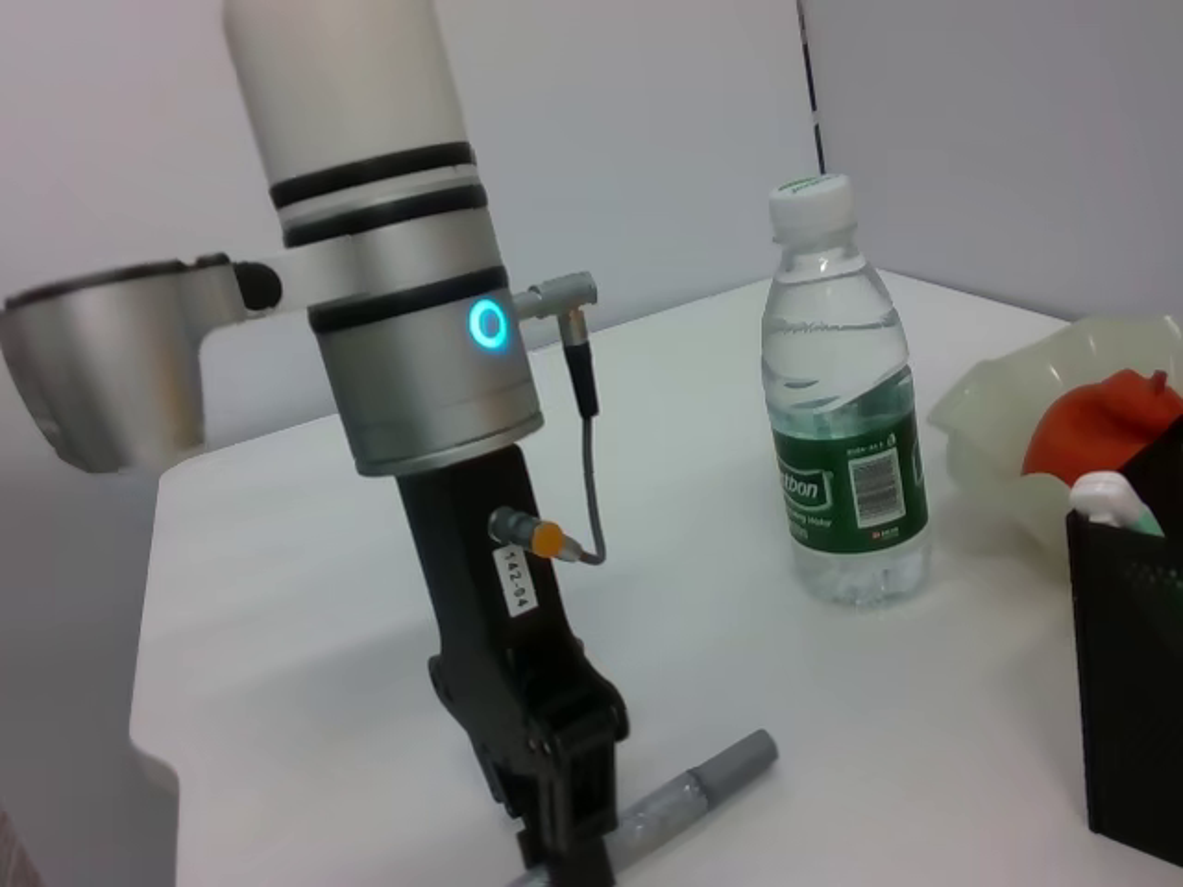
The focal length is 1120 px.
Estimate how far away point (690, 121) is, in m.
0.95
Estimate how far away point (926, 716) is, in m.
0.41
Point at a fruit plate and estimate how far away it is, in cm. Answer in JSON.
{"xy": [991, 416], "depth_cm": 53.3}
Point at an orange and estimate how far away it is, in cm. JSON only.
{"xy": [1089, 427], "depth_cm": 47.9}
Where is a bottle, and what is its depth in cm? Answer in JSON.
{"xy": [841, 400], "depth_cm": 44.5}
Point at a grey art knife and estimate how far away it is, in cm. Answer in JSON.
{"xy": [695, 786], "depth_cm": 38.2}
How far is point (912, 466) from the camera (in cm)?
46.4
